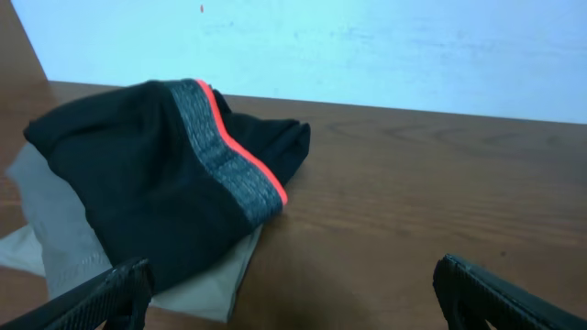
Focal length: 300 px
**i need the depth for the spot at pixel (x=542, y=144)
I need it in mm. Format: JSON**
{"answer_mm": 571}

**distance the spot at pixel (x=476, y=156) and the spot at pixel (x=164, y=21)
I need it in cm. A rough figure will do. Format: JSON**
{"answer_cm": 62}

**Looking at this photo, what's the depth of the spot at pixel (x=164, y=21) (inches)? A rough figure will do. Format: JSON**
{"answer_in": 22}

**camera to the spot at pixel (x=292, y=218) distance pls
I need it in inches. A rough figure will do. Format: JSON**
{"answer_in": 15}

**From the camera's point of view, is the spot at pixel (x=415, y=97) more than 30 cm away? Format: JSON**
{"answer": true}

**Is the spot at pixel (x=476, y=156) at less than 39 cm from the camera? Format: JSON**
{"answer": false}

